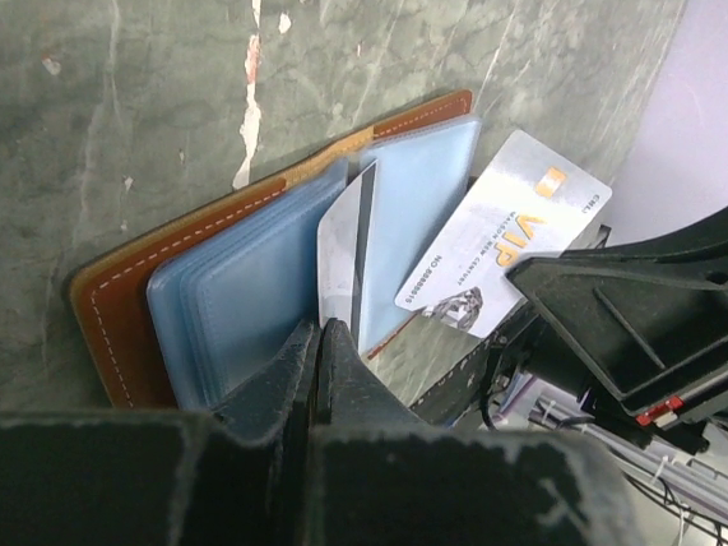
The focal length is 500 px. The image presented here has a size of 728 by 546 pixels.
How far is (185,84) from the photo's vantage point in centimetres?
10.1

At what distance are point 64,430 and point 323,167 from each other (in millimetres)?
119

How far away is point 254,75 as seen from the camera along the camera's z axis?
115 millimetres

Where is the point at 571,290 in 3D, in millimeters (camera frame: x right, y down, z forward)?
(90, 7, 218)

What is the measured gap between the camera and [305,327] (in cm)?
13.3

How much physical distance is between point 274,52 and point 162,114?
33 mm

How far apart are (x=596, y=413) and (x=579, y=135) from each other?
0.751 ft

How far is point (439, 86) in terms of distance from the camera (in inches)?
7.24

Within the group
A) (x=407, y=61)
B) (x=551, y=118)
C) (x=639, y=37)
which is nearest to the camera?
(x=407, y=61)

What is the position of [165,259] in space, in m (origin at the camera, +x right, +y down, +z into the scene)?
(-0.043, -0.003, 0.106)

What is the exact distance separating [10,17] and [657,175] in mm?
718

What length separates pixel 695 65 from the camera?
0.590m

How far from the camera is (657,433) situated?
1.304 feet

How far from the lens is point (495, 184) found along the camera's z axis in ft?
0.639

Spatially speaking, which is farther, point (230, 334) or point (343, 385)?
point (230, 334)

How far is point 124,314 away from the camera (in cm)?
10.2

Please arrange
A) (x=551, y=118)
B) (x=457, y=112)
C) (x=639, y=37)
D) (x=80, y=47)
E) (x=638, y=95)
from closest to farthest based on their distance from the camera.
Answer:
(x=80, y=47) → (x=457, y=112) → (x=551, y=118) → (x=639, y=37) → (x=638, y=95)

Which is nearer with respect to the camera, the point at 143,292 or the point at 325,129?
the point at 143,292

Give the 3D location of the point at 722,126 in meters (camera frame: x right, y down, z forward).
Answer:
(0.418, -0.170, 0.592)

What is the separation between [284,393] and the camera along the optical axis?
8.9cm

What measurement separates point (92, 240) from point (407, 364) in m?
0.196
